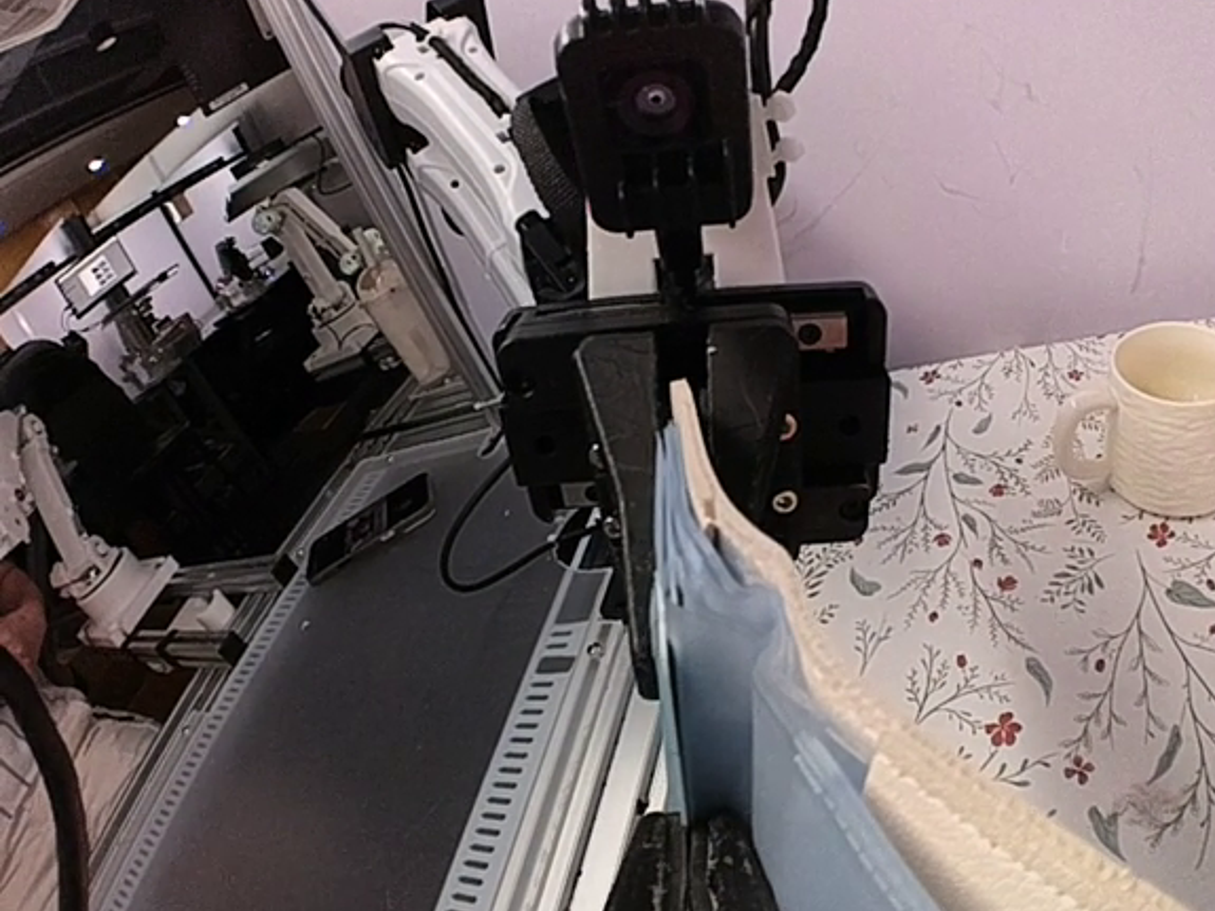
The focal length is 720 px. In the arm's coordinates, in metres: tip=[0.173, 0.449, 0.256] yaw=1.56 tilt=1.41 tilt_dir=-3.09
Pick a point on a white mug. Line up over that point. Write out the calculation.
White mug: pixel (1167, 455)
Spot straight below the gripper: (689, 840)
Error right in the image ~ 0.228 m
Error up in the image ~ 0.243 m
Image right, in the arm's axes = (cos(yaw), sin(yaw)) = (cos(1.56), sin(1.56)) = (0.011, 1.000)
Image up, in the arm's axes = (-sin(yaw), cos(yaw)) = (-1.000, 0.011)
Move = error right * image right + error up * image up = 0.228 * (0.011, 1.000) + 0.243 * (-1.000, 0.011) = (-0.240, 0.231) m
New position = tip + move = (0.173, 0.449) + (-0.240, 0.231) = (-0.067, 0.680) m
Length of the move = sqrt((-0.240)**2 + 0.231**2) = 0.333 m
Already lined up (within 0.02 m)? 0.333 >= 0.02, so no
